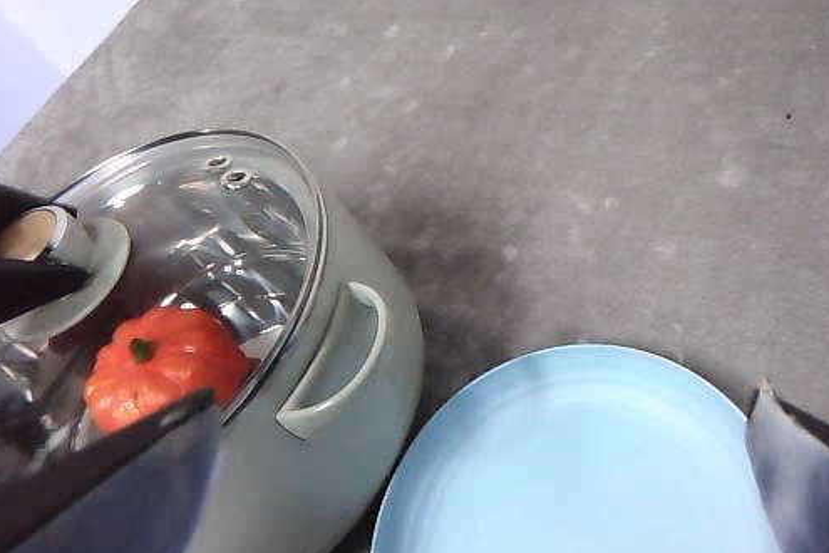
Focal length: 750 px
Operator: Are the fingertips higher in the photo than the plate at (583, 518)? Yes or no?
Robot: yes
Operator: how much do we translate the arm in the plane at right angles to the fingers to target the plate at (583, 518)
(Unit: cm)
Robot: right by 4.8 cm and down by 18.0 cm
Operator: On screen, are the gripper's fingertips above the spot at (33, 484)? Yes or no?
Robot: yes
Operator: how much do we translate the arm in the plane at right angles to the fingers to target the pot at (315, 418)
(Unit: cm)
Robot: left by 7.3 cm and down by 10.6 cm
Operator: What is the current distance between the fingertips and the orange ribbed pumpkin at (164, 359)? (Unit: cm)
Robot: 30.9 cm
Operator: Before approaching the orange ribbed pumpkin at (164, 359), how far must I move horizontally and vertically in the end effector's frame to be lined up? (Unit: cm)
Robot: left by 16.6 cm and down by 11.6 cm
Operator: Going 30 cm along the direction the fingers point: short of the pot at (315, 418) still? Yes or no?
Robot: no
